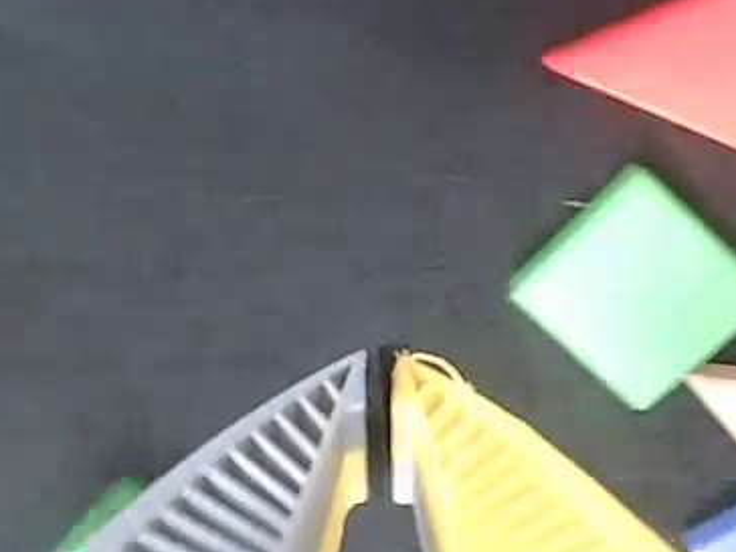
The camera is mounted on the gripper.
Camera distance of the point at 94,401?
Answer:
8.2 inches.
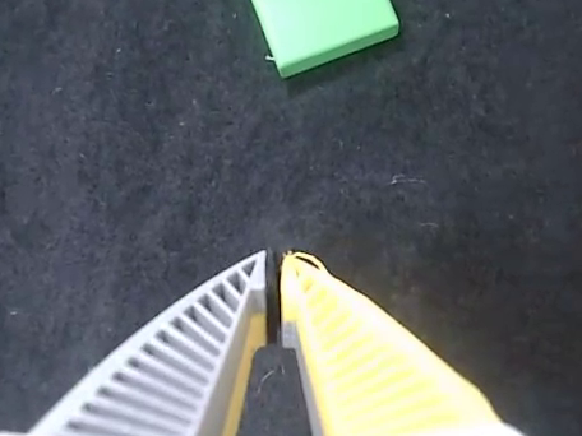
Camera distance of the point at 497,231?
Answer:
5.9 inches.
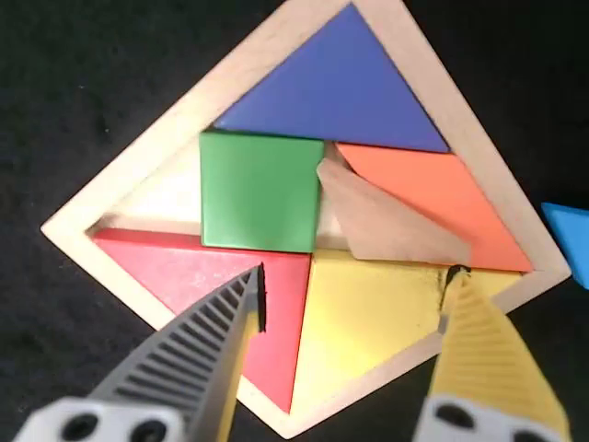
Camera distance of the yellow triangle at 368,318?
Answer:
5.5 inches.
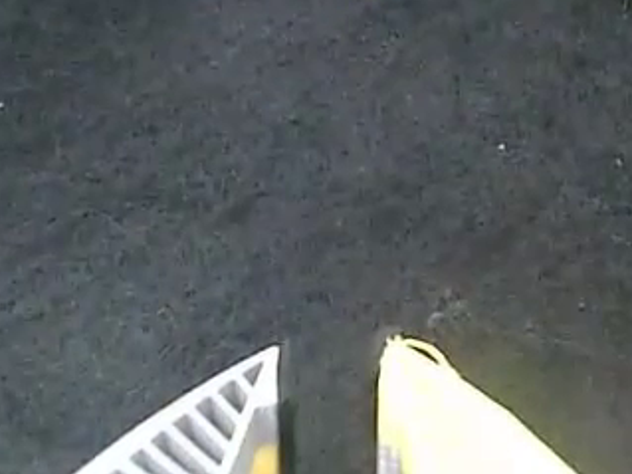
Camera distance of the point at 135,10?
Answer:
6.8 inches.
